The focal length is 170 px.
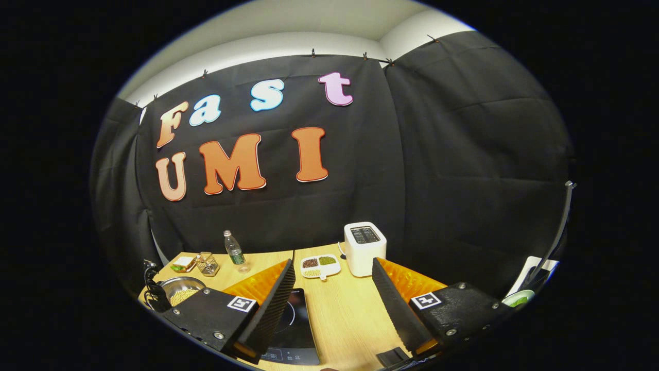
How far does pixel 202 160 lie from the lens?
2.182 ft

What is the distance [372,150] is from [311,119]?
377 mm

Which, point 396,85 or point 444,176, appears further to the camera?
point 396,85

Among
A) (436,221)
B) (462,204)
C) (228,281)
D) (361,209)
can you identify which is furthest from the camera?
(361,209)

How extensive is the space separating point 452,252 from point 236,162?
47.68 inches

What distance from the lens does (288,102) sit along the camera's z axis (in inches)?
29.48

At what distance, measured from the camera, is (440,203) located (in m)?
0.697

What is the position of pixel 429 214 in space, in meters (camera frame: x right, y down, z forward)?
(0.519, 0.151, 0.758)

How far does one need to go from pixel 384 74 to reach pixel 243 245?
1.523 m

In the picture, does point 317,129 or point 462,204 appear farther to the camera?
point 317,129

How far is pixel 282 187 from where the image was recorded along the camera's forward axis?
79.5 cm

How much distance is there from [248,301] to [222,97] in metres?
1.060

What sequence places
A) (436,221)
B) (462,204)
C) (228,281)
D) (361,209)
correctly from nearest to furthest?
(228,281) → (462,204) → (436,221) → (361,209)

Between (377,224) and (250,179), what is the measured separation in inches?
29.21

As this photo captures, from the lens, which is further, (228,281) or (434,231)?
(434,231)

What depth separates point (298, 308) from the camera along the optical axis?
324 millimetres

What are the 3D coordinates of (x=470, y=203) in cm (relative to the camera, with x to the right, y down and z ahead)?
(62.7, 7.6, 54.6)

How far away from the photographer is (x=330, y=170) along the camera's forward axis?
0.833 metres

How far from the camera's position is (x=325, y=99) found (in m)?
0.788

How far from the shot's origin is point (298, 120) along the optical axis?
2.532 ft

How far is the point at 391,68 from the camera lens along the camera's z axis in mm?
827

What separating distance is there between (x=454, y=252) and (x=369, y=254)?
0.530 m

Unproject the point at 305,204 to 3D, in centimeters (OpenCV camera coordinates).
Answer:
(-13.2, 8.8, 82.7)
